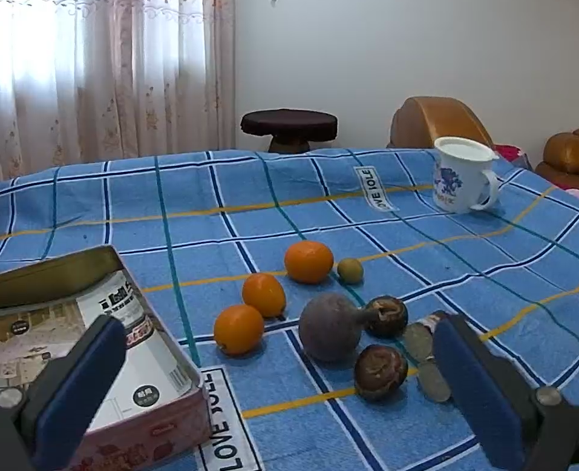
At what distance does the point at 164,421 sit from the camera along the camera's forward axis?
171mm

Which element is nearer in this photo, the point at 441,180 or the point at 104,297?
the point at 104,297

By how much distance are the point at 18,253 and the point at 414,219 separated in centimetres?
53.3

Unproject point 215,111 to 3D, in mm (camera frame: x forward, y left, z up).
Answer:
(2314, 487, 818)

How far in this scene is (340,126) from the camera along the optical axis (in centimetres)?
259.4

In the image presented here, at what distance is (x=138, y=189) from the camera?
48.0cm

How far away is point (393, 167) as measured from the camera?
58.4cm

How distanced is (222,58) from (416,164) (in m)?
2.098

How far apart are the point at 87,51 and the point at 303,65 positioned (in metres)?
1.647

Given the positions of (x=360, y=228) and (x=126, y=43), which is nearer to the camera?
(x=360, y=228)

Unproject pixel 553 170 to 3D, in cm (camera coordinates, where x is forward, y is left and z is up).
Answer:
(209.7, -186.6, 42.4)

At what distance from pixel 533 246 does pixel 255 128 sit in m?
1.932

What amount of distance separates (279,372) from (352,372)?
53 millimetres

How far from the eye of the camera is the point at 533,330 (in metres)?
0.275

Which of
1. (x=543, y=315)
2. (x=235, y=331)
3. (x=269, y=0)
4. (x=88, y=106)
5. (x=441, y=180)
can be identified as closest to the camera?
(x=235, y=331)

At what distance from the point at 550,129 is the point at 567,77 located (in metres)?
0.446

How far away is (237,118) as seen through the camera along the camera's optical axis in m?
2.656

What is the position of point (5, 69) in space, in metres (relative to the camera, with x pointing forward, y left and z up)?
(0.830, 0.906, 0.512)

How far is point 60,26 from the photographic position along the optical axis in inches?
39.44

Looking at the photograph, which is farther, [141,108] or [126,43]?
[141,108]

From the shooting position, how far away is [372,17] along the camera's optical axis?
7.239ft

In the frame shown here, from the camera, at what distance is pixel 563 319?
281 millimetres

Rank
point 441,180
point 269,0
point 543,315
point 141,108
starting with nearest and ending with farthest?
1. point 543,315
2. point 441,180
3. point 141,108
4. point 269,0
